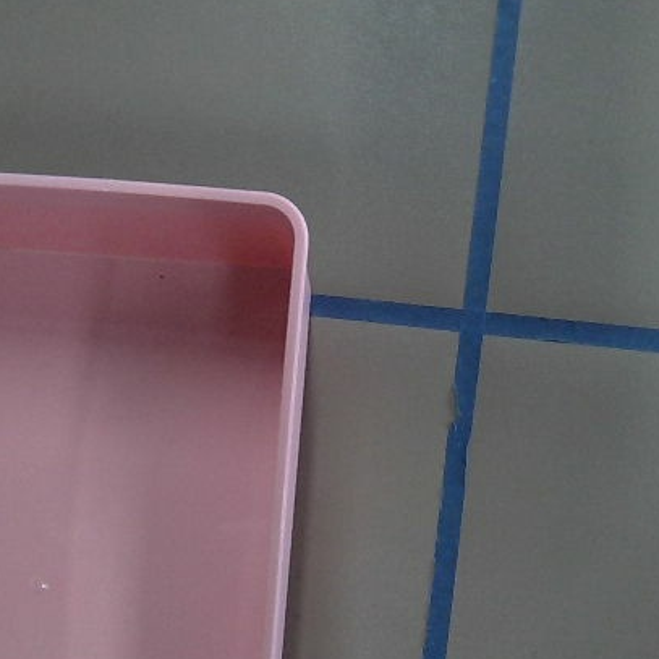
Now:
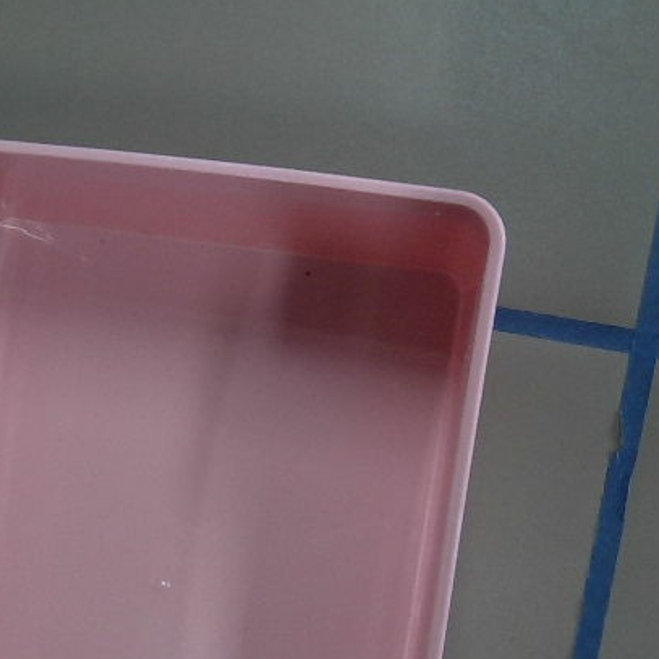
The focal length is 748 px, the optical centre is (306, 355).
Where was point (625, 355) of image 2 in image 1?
[455, 333]
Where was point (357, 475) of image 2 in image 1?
[221, 464]
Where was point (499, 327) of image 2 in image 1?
[342, 316]
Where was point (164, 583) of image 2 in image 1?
[44, 585]
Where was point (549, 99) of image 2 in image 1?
[373, 103]
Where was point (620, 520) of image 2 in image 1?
[462, 484]
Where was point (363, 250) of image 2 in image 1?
[208, 251]
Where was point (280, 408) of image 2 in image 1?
[145, 407]
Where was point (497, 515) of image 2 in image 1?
[353, 490]
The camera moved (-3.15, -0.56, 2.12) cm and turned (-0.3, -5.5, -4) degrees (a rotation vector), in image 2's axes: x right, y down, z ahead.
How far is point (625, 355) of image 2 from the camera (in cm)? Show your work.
Same point in image 1: (455, 333)
Lens distortion: small
With the camera's turn undone = (455, 333) rotated by (0.3, 5.5, 4) degrees = (533, 342)
Disparity in x = 533 − 625 = -92 px
Pixels from centre = 533 − 306 = 227 px
Depth = (focal length × move right − pixels from centre × move ahead) ÷ disparity = (748 × (-3.15) − 227 × 2.12) ÷ (-92) = (-2356.2 − 481.24) ÷ (-92) = -2837.44 ÷ (-92) = 30.8 cm
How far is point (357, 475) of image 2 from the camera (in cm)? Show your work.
Same point in image 1: (221, 464)
Lens distortion: small
With the camera's turn undone = (221, 464) rotated by (0.3, 5.5, 4) degrees = (286, 456)
Disparity in x = 286 − 357 = -71 px
Pixels from centre = 286 − 306 = -20 px
Depth = (focal length × move right − pixels from centre × move ahead) ÷ disparity = (748 × (-3.15) − (-20) × 2.12) ÷ (-71) = (-2356.2 − (-42.4)) ÷ (-71) = -2313.8 ÷ (-71) = 32.6 cm
